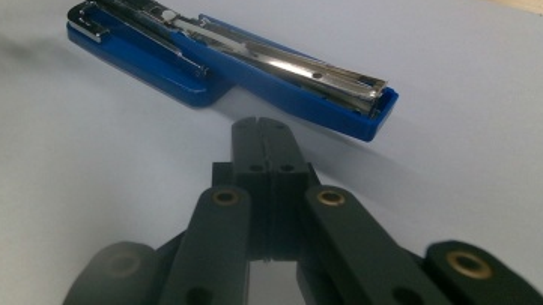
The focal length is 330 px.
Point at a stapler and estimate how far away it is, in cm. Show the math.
Pixel: (194, 56)
Opposite edges: (207, 104), (238, 29)
Size in the image = sqrt((238 - 207)^2 + (104 - 29)^2) = 81 px
True size ≈ 4.3 cm
Distance from the camera = focal length * true size / size in the image = 330 * 4.3 / 81 = 17.5 cm
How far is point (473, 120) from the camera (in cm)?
16.7
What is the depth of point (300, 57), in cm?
14.9
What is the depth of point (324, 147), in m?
0.159
